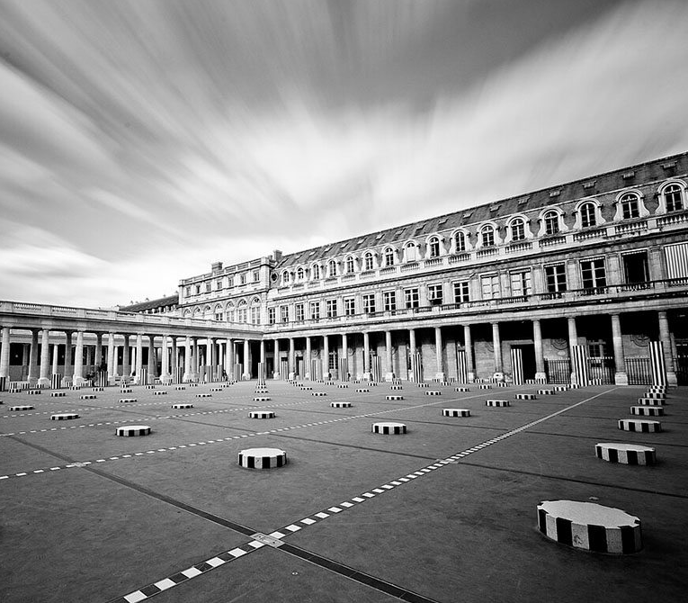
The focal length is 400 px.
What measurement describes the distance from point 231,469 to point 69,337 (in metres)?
43.9

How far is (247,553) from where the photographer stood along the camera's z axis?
4.23 metres

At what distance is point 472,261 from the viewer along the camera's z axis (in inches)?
1630

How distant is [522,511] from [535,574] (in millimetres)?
1754

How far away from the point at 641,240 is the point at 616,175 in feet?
25.5

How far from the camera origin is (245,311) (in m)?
63.3

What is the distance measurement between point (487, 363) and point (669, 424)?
1122 inches

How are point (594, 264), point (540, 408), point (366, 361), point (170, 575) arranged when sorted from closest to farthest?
point (170, 575) < point (540, 408) < point (594, 264) < point (366, 361)

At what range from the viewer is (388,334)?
45002 mm

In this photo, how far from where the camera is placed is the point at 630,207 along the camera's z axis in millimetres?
34060

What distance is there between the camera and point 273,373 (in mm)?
60712

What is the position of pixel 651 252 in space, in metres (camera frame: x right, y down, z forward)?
(24.30, -3.84, 31.78)

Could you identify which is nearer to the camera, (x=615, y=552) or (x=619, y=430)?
(x=615, y=552)

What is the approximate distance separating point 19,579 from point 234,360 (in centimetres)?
5665

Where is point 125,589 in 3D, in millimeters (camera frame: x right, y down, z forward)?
(-1976, 2598, 3566)

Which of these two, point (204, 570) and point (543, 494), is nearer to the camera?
point (204, 570)

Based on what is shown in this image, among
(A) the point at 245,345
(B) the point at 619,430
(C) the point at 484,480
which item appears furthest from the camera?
(A) the point at 245,345

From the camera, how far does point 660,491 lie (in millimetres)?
6154

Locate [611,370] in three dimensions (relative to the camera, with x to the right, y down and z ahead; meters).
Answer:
(22.64, 5.87, 33.95)

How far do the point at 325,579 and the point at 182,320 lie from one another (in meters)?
48.8

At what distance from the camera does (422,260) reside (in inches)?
1783

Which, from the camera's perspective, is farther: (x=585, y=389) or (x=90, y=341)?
(x=90, y=341)

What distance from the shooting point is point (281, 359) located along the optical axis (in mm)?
59717
